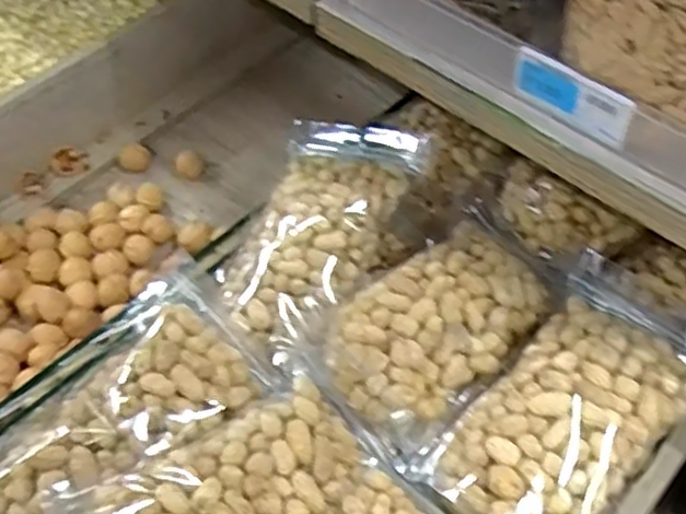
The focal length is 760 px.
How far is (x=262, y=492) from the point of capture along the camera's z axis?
47.2cm

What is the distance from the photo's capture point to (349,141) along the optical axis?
0.690m

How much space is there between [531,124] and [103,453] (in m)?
0.357

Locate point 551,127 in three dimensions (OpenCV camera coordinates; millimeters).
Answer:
(131, -81, 472)

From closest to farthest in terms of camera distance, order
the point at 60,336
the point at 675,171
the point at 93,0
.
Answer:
the point at 675,171 < the point at 60,336 < the point at 93,0

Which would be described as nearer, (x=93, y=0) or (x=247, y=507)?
(x=247, y=507)

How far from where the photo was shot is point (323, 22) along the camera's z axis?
1.863 ft

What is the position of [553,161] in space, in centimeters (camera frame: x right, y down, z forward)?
(13.6, -6.2, 48.8)

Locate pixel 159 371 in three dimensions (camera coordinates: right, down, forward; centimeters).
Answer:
(-13.0, 8.1, 53.8)

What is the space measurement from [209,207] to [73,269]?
6.05 inches

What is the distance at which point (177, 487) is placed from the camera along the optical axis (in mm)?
468

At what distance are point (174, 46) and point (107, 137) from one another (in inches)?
5.23

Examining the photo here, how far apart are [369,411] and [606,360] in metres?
0.165

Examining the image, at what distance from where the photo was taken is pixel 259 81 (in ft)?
2.934

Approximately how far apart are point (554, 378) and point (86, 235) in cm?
50.5

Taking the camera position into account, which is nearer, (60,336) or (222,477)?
(222,477)

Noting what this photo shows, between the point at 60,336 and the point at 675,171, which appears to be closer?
the point at 675,171

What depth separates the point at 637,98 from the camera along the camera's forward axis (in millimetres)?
423

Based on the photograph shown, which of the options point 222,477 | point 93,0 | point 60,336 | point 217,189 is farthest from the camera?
point 93,0

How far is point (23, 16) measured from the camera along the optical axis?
3.231 feet

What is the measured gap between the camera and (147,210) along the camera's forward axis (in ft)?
2.664

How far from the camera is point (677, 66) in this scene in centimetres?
39.1
